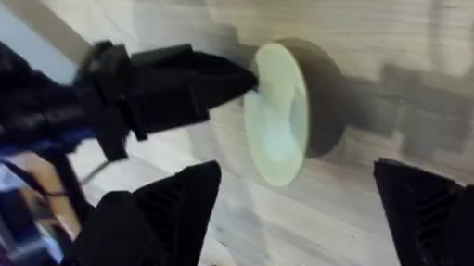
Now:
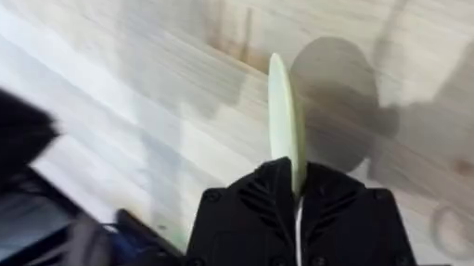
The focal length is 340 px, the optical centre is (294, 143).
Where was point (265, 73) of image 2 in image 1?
[295, 122]
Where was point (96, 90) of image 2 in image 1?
[172, 166]
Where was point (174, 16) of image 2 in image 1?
hidden
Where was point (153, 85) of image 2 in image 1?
[211, 153]
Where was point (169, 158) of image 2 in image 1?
[239, 214]
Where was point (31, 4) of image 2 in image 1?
hidden
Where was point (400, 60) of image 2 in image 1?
[412, 82]
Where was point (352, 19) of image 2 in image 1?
[356, 56]
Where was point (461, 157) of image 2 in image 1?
out of view
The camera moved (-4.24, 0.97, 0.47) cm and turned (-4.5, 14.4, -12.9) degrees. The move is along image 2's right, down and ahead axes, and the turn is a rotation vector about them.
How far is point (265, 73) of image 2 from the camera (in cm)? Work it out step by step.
Same point in image 1: (295, 122)
Lens distortion: small
Without the rotation = (295, 122) rotated by (4.5, -14.4, 12.9) degrees = (216, 85)
Shift in x = 216 − 265 = -49 px
Pixels from centre = 216 − 294 = -78 px
Depth = (focal length × move right − pixels from centre × move ahead) ÷ shift = (340 × (-4.24) − (-78) × 0.47) ÷ (-49) = (-1441.6 − (-36.66)) ÷ (-49) = -1404.94 ÷ (-49) = 28.7 cm
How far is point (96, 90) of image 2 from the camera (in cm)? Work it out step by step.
Same point in image 1: (172, 166)
Lens distortion: small
Without the rotation = (172, 166) rotated by (4.5, -14.4, 12.9) degrees = (65, 98)
Shift in x = 65 − 96 = -31 px
Pixels from centre = 65 − 294 = -229 px
Depth = (focal length × move right − pixels from centre × move ahead) ÷ shift = (340 × (-4.24) − (-229) × 0.47) ÷ (-31) = (-1441.6 − (-107.63)) ÷ (-31) = -1333.97 ÷ (-31) = 43.0 cm
